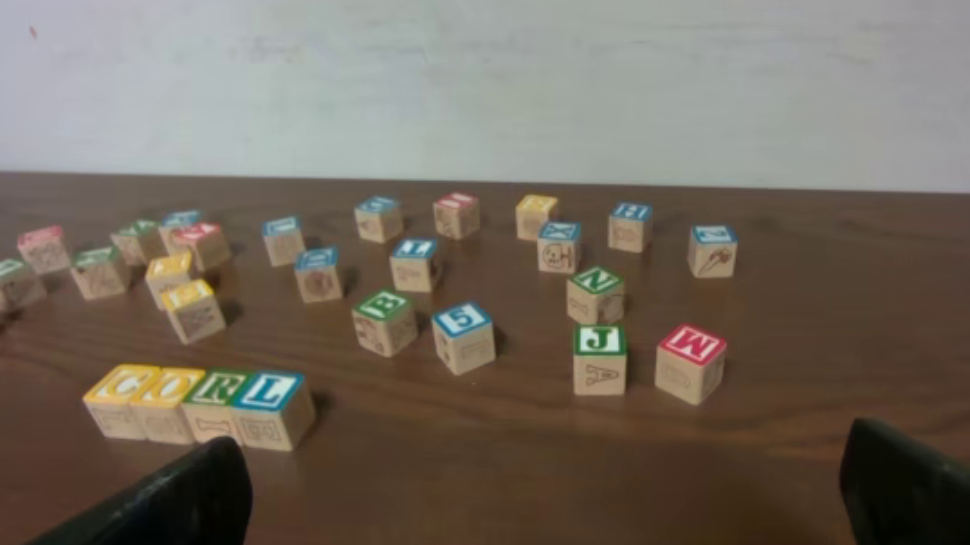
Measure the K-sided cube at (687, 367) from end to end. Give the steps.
Actual size ≈ 4.0 cm
Edges: (676, 395), (702, 332)
Apparent size = √((702 − 676)² + (395 − 332)²) = 68 px
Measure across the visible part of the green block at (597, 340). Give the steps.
Actual size ≈ 2.9 cm
Edges: (576, 340), (624, 340)
Apparent size = 624 − 576 = 48 px
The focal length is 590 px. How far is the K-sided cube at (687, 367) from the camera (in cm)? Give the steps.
Depth = focal length × actual size / apparent size = 590 × 4.0 / 68 = 34.7 cm
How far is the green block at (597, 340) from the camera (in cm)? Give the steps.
Depth = focal length × actual size / apparent size = 590 × 2.9 / 48 = 35.6 cm
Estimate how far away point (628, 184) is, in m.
0.615
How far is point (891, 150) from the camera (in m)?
0.569
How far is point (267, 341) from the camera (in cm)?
41.1
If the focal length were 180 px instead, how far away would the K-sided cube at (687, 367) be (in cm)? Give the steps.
Depth = focal length × actual size / apparent size = 180 × 4.0 / 68 = 10.6 cm
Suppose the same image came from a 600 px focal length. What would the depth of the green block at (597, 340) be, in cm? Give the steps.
Depth = focal length × actual size / apparent size = 600 × 2.9 / 48 = 36.2 cm
